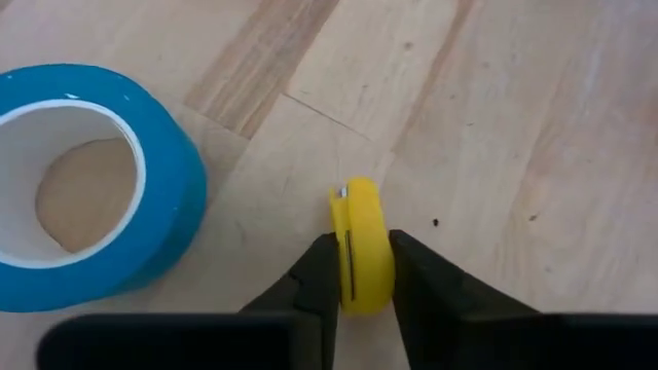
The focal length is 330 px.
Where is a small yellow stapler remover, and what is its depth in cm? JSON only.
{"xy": [360, 242], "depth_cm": 9.3}
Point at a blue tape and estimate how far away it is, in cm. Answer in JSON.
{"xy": [87, 185], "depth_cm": 10.2}
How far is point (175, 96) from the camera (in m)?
0.11
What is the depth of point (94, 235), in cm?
10.0
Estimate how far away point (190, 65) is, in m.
0.11
